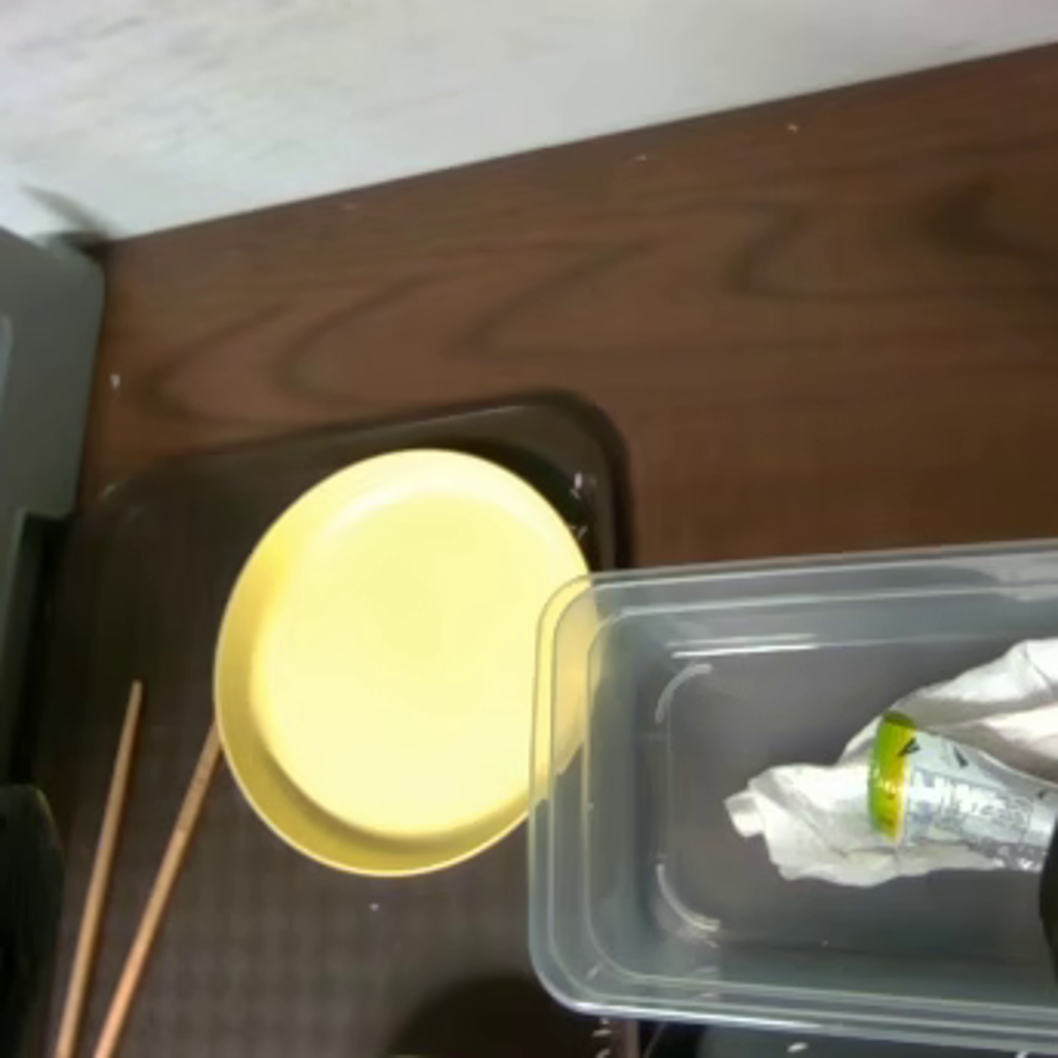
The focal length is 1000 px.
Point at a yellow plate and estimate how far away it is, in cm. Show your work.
Pixel: (407, 573)
Opposite edges: (336, 864), (440, 453)
Size in the image = √((440 − 336)² + (864 − 453)²) = 424 px
Real size ≈ 18.6 cm
Distance = focal length × real size / size in the image = 1000 × 18.6 / 424 = 43.9 cm
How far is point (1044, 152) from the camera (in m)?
0.428
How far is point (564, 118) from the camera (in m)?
0.499
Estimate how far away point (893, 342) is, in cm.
42.6
